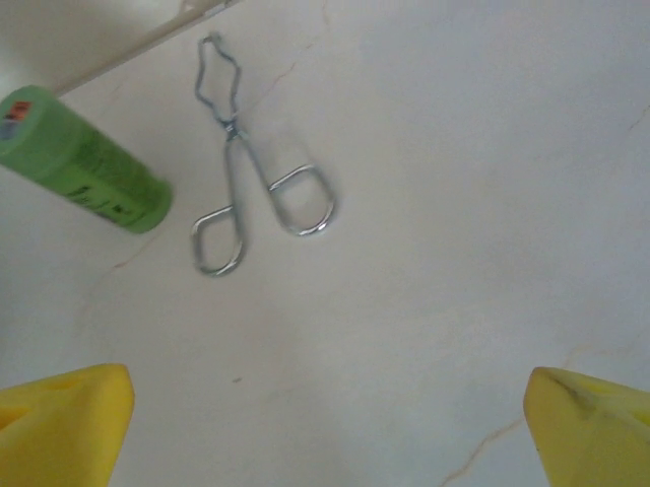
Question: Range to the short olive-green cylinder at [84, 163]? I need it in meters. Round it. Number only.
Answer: 0.24

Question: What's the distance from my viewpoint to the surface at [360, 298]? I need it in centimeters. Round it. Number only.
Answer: 23

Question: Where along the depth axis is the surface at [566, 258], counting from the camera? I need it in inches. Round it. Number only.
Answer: 8

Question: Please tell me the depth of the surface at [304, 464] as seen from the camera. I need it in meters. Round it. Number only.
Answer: 0.20

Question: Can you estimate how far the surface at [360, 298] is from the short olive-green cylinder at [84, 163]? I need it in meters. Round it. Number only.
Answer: 0.18

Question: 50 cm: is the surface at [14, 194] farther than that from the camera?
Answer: no

